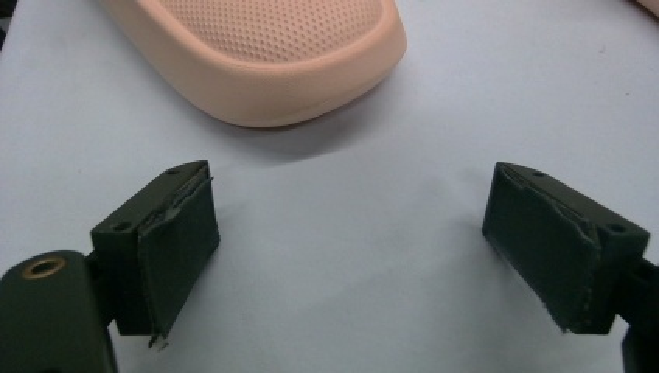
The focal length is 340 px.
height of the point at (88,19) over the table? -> 0.0 centimetres.
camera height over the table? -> 9.6 centimetres.
